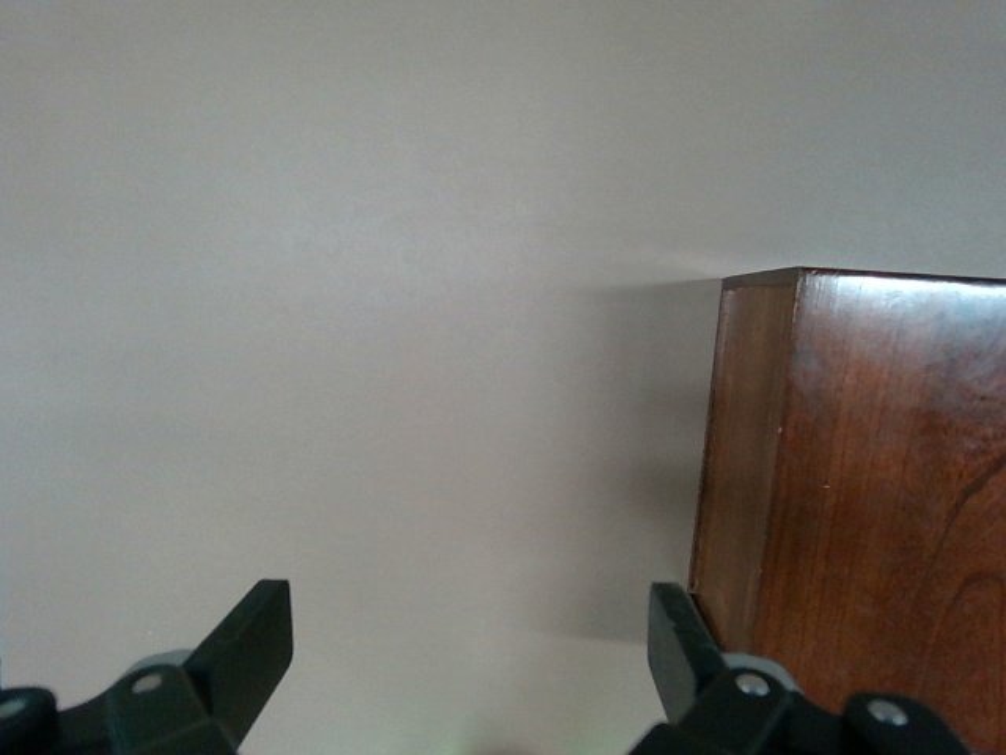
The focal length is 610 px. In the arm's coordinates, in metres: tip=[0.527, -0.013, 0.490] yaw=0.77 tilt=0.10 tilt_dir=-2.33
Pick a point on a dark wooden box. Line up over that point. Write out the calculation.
Dark wooden box: at (851, 557)
Going straight down, the gripper lands at: (546, 399)
Error right in the image ≈ 0.227 m
Error up in the image ≈ -0.091 m
Image right, in the arm's axes = (cos(yaw), sin(yaw)) = (cos(0.77), sin(0.77)) = (0.718, 0.696)
Image up, in the arm's axes = (-sin(yaw), cos(yaw)) = (-0.696, 0.718)
Move = error right × image right + error up × image up = 0.227 × (0.718, 0.696) + (-0.091) × (-0.696, 0.718) = (0.226, 0.093) m
New position = tip + move = (0.527, -0.013) + (0.226, 0.093) = (0.753, 0.080) m
Length of the move = √(0.226² + 0.093²) = 0.244 m
Already lined up (within 0.02 m)? 0.244 ≥ 0.02, so no
